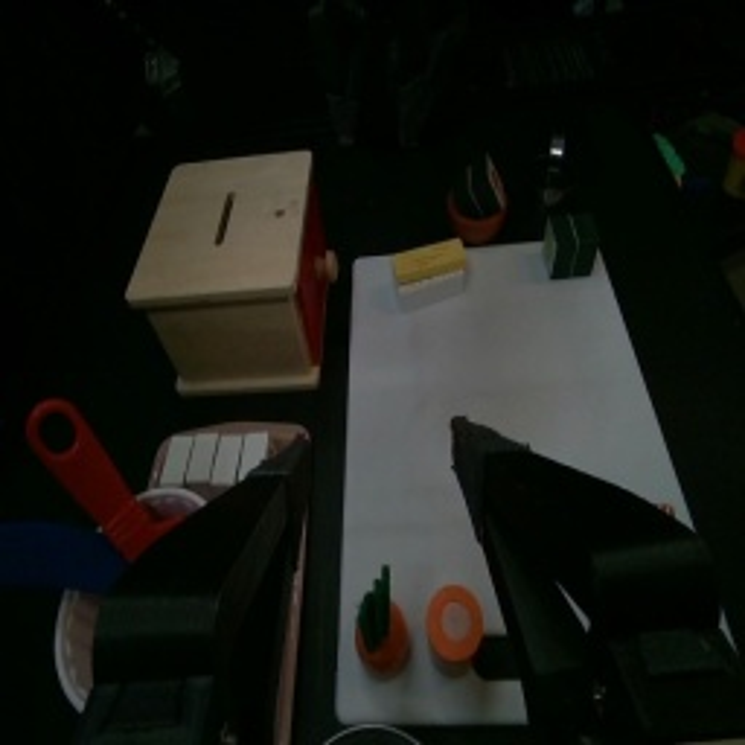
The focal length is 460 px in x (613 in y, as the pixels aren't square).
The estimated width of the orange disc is 1.3in.
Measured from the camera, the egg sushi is 15.9in away.
